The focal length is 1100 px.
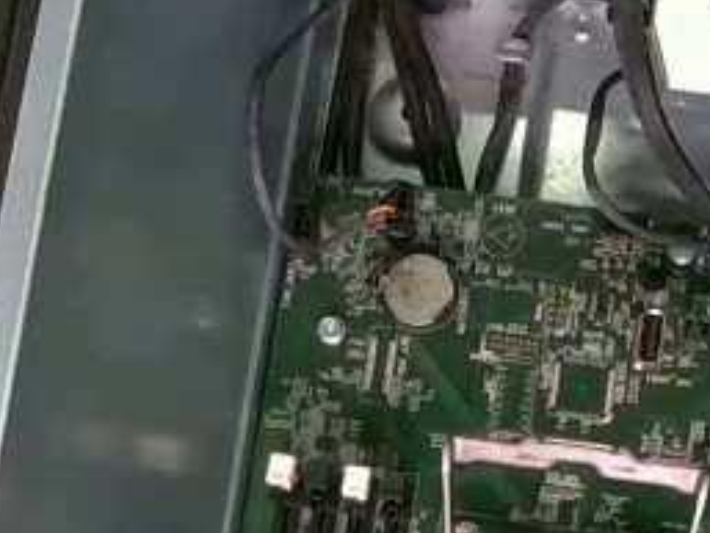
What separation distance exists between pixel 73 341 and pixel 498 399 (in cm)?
13.2

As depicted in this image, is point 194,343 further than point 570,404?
No

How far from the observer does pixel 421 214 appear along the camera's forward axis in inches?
12.38

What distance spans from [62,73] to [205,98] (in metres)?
0.081

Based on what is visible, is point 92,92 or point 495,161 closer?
point 92,92

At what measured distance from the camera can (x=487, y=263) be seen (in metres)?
0.308

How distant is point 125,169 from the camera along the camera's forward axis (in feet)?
0.718

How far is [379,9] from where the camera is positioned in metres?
0.338

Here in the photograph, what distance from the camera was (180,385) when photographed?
26.2 cm

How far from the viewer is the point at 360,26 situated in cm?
33.9

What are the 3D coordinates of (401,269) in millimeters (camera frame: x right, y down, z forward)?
(14, 1, 306)

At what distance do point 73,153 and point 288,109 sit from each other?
4.99 inches

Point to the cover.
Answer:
(578, 457)

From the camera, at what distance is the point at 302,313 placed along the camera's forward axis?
1.040ft

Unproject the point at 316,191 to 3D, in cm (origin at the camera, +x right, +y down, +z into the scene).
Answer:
(-1.0, -2.1, 32.3)

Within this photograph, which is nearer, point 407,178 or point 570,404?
point 570,404

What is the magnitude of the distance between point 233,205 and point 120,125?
0.072 meters

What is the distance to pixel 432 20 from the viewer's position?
342 millimetres
